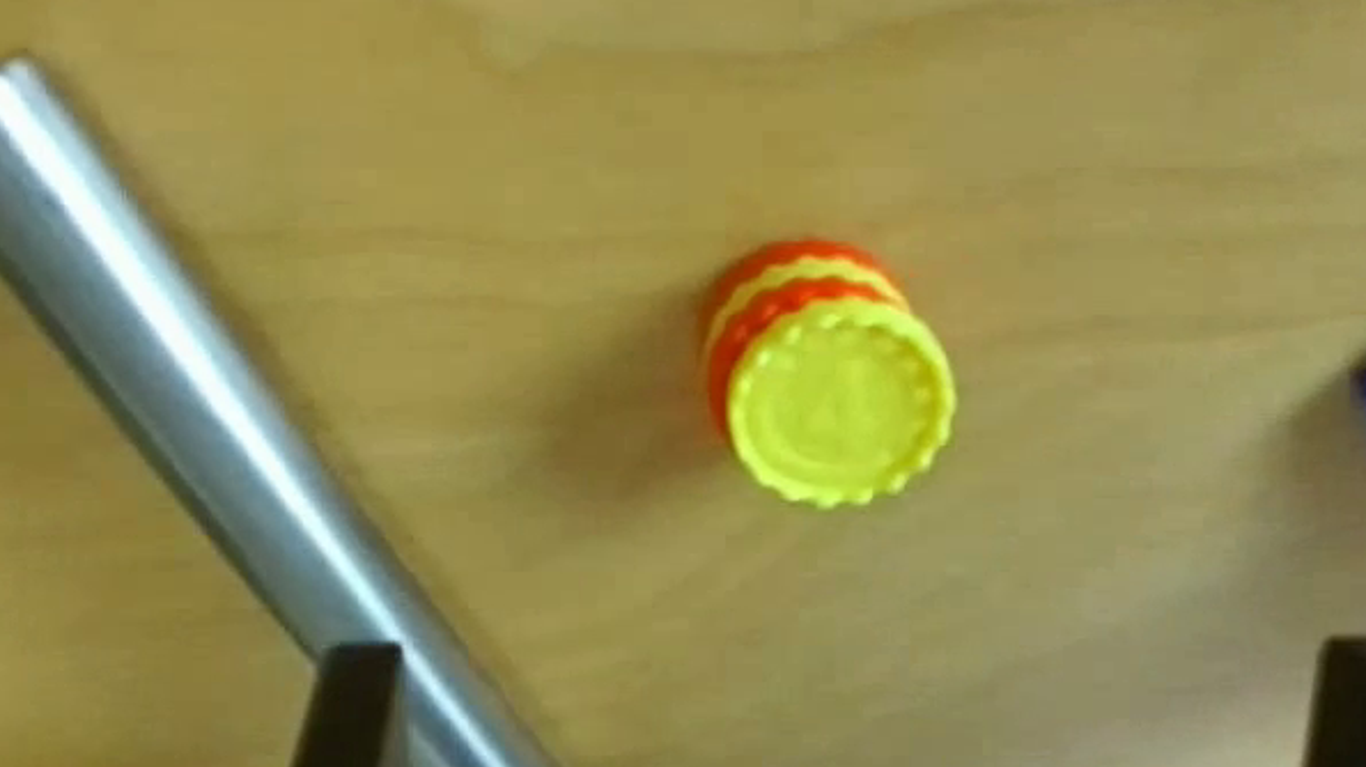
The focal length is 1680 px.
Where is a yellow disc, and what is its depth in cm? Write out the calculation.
Location: (843, 396)
Opposite edges: (732, 439), (947, 367)
Apparent size = sqrt((947 - 732)^2 + (439 - 367)^2) = 227 px
True size: about 3.0 cm
Distance = focal length * true size / apparent size = 1680 * 3.0 / 227 = 22.2 cm
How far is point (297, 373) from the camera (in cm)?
26.3
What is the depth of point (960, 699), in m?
0.30
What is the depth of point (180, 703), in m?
0.30
